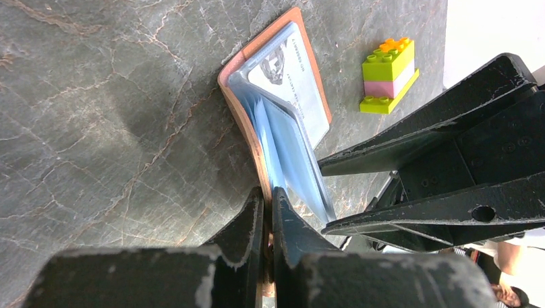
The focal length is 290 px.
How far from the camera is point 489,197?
0.453 feet

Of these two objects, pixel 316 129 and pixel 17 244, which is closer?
pixel 17 244

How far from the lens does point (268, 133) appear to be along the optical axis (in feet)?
0.447

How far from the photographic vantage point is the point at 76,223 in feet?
0.411

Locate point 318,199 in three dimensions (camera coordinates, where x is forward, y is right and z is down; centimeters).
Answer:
(15.8, 2.5, 2.5)

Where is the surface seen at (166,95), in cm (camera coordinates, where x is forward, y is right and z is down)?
(14.7, -5.4, -3.0)

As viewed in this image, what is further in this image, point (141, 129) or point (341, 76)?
point (341, 76)

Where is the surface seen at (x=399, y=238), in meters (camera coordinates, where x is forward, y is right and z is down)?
(0.189, 0.083, 0.055)

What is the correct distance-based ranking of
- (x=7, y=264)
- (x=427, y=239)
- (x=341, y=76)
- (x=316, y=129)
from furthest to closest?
1. (x=341, y=76)
2. (x=316, y=129)
3. (x=427, y=239)
4. (x=7, y=264)

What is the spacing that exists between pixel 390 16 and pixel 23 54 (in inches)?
13.71

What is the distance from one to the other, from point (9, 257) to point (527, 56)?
27.92 inches

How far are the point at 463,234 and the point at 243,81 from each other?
156mm

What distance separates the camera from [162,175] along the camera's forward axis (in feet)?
0.501

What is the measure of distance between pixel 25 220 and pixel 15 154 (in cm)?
2.6

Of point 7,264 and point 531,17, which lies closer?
point 7,264

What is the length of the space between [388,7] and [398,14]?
0.032 metres

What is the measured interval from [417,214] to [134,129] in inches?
5.85

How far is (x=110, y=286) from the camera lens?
0.105 ft

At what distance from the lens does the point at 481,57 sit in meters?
0.548

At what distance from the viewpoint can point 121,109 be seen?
131 mm

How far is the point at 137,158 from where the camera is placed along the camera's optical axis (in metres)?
0.141

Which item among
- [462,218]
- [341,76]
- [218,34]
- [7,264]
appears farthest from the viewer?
[341,76]

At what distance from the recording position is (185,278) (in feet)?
0.106
